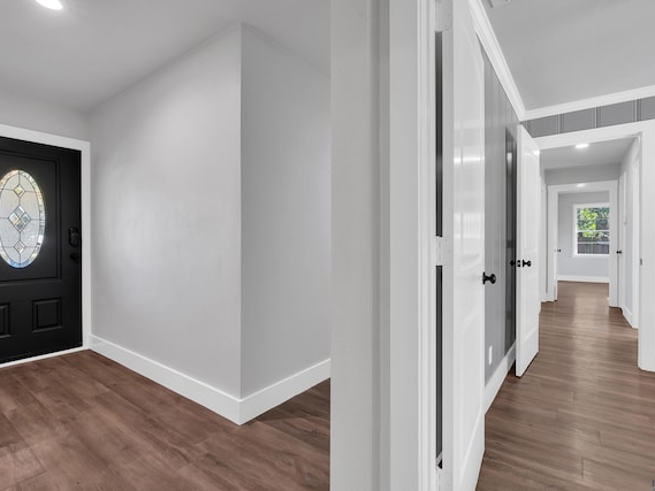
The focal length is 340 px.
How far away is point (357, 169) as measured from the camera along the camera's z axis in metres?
1.06

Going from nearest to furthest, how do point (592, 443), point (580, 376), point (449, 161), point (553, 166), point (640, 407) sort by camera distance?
point (449, 161)
point (592, 443)
point (640, 407)
point (580, 376)
point (553, 166)

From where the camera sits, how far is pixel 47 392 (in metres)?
2.62

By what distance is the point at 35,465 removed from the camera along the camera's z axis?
1.77 metres

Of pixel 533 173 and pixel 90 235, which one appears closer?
pixel 533 173

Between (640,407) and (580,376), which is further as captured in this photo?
(580,376)

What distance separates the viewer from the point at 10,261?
10.6ft

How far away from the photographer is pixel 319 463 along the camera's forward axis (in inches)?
68.0

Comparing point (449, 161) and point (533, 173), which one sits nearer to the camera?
point (449, 161)

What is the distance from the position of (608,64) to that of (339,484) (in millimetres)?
3391

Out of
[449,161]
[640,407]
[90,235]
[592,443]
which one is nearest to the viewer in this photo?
[449,161]

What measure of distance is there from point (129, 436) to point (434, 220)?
2128 mm

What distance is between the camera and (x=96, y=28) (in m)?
2.24

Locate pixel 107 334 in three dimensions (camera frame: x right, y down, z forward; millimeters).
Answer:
(-2175, 879, 3408)

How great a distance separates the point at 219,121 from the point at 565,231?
404 inches

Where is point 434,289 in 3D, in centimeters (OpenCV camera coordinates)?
(35, 14, 107)

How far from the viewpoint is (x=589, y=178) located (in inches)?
241

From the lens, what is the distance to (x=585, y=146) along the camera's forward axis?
179 inches

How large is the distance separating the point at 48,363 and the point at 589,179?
8.35 meters

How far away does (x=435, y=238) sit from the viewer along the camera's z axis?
1.09 metres

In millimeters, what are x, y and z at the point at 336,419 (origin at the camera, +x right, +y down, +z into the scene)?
(32, 568, 1101)

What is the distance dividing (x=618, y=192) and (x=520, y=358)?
5012 mm

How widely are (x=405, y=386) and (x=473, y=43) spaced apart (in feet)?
4.82
